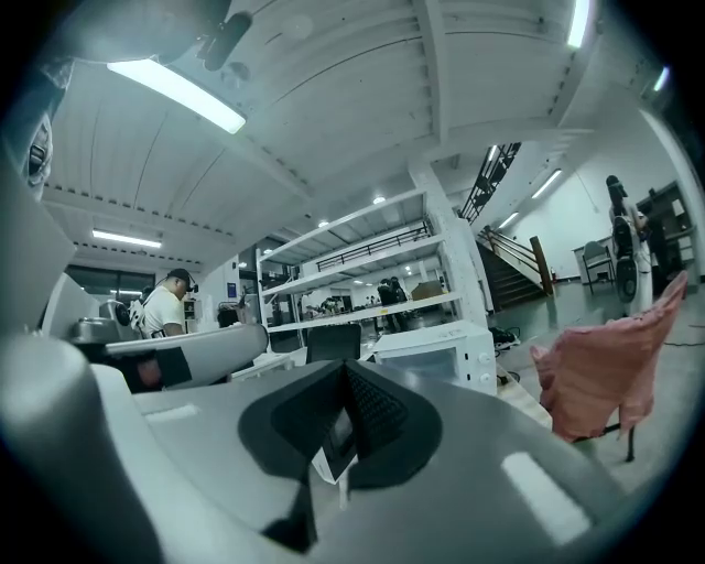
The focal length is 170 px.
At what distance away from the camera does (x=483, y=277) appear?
9.382 ft

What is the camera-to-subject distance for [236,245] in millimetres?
2976

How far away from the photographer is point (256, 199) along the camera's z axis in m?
2.161

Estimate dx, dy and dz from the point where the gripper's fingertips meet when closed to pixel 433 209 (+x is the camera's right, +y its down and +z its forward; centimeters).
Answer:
(65.7, -59.1, 106.8)

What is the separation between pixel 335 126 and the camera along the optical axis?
4.545 ft

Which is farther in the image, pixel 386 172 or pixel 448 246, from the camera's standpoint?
pixel 386 172

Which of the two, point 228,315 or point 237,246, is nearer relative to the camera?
point 237,246

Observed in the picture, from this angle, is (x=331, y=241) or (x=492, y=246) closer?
(x=331, y=241)

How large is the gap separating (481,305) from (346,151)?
87.62 inches

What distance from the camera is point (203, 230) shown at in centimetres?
233.1

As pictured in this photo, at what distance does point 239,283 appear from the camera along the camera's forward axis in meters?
4.567

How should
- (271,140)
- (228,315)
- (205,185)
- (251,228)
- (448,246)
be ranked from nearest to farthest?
(448,246) < (271,140) < (205,185) < (251,228) < (228,315)

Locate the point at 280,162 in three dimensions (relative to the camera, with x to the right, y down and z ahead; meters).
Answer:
(-0.843, -1.394, 1.680)

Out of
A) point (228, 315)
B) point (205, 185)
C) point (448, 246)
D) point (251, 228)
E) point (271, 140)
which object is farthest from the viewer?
point (228, 315)

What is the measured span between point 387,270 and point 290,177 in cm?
166.1

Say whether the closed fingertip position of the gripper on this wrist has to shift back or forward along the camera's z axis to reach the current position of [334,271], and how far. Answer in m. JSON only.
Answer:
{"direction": "forward", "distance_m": 1.321}

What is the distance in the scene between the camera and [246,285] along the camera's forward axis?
16.143 ft

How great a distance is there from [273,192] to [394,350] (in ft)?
8.243

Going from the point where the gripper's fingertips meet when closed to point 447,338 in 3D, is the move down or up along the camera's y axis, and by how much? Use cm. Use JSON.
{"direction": "down", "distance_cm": 15.6}

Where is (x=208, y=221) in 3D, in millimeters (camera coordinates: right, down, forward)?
(-2395, -954, 2235)

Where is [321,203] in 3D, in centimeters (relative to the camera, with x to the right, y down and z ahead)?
(-42.7, -109.2, 227.9)

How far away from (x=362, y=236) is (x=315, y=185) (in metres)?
1.152

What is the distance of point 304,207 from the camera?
2349 mm

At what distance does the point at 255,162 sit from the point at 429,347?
6.966ft

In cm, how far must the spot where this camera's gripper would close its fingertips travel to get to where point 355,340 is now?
103.3

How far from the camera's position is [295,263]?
90.56 inches

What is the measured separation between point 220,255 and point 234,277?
145.2cm
